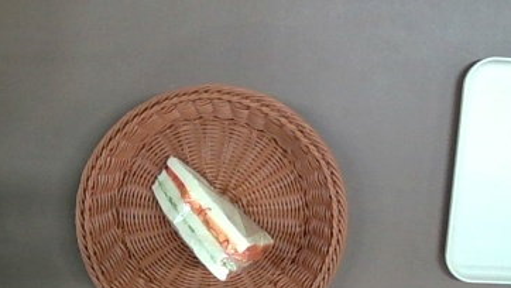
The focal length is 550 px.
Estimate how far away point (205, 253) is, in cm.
54.8
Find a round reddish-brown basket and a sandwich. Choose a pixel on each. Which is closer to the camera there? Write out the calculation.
Round reddish-brown basket: at (126, 260), depth ~ 63.2 cm
Sandwich: at (211, 218), depth ~ 55.0 cm
Comparison: 55.0 < 63.2
Closer: sandwich
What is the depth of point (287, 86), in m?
0.626
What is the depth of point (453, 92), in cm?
62.8
